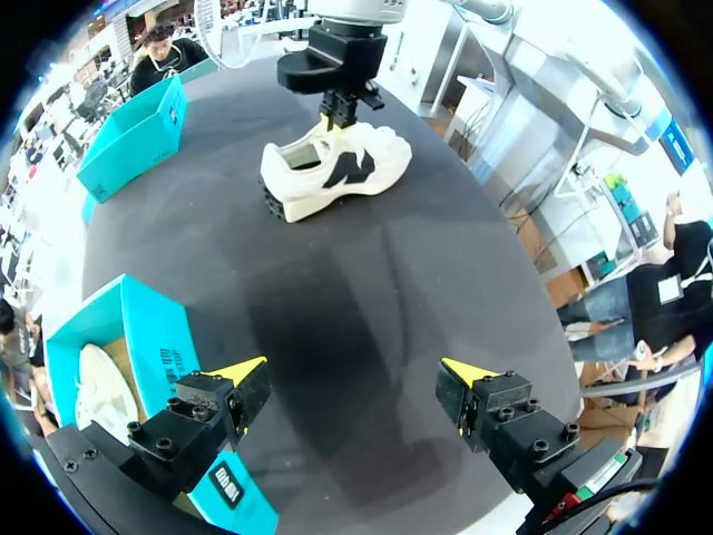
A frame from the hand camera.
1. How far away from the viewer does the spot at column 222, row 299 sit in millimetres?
310 millimetres
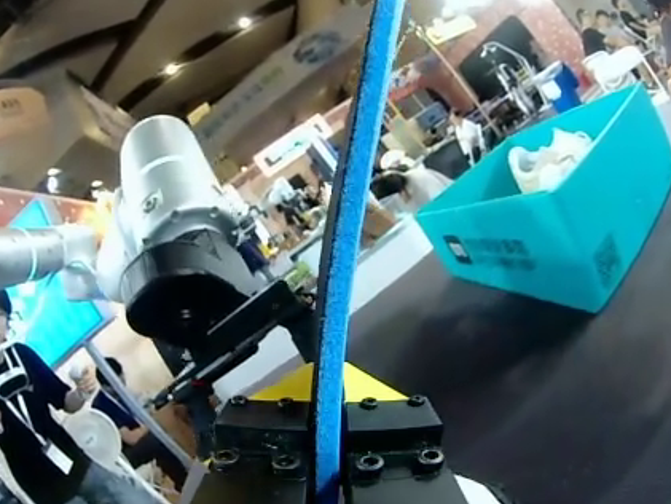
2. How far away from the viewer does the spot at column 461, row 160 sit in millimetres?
2298 millimetres
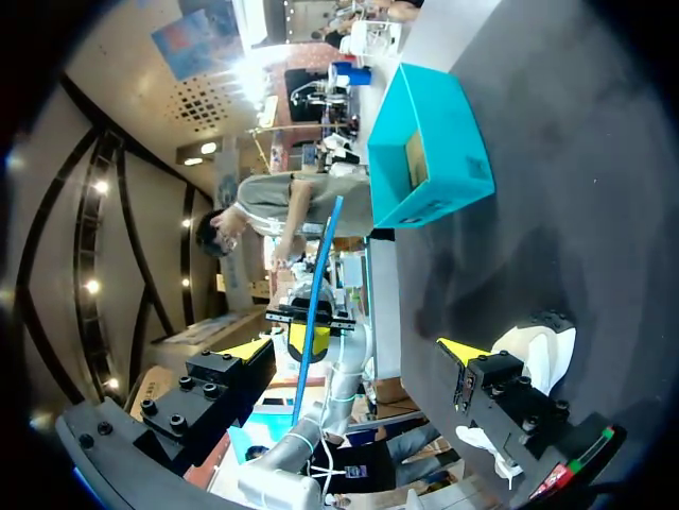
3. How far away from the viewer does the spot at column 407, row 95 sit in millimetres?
425 millimetres
